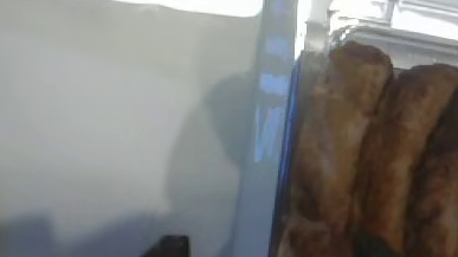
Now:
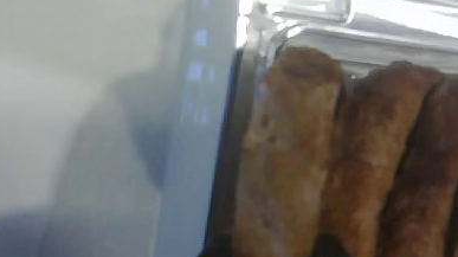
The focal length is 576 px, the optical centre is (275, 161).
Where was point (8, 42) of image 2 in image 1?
[135, 64]
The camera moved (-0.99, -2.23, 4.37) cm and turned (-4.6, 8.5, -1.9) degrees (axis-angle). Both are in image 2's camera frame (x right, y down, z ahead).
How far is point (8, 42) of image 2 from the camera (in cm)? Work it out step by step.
Same point in image 1: (135, 64)
Lens distortion: small
With the camera's turn undone = (135, 64) rotated by (4.6, -8.5, 1.9) degrees = (41, 3)
Shift in y = 3 − 42 = -39 px
Pixels from centre = 3 − 161 = -158 px
Depth = (focal length × move down − pixels from centre × move ahead) ÷ shift = (576 × (-2.23) − (-158) × 4.37) ÷ (-39) = (-1284.48 − (-690.46)) ÷ (-39) = -594.02 ÷ (-39) = 15.2 cm
